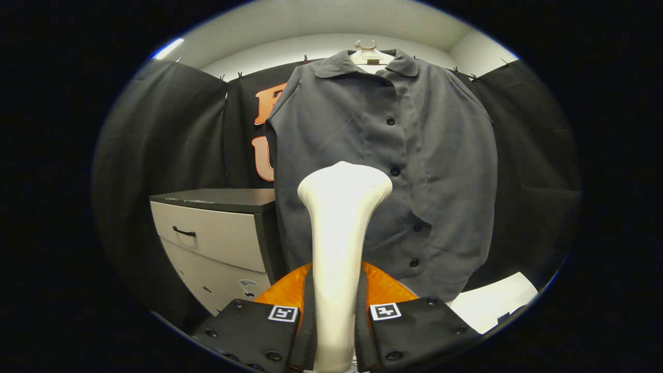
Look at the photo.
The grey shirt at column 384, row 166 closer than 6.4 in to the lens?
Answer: nope
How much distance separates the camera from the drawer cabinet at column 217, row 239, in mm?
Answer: roughly 310 mm
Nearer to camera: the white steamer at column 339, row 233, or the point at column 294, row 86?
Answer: the white steamer at column 339, row 233
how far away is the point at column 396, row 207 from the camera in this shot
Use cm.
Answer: roughly 26.1 cm
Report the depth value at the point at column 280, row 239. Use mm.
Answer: roughly 340 mm
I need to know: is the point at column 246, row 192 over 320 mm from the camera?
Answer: yep
